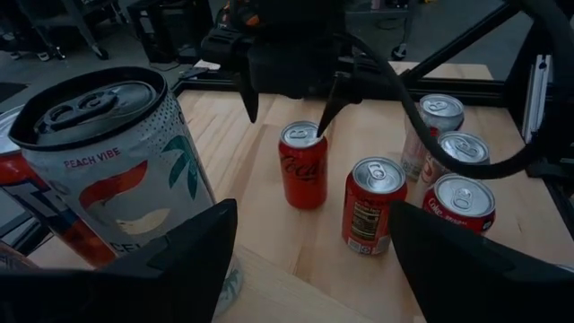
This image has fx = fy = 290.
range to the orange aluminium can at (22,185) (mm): 156
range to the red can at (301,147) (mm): 340
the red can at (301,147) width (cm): 5.8
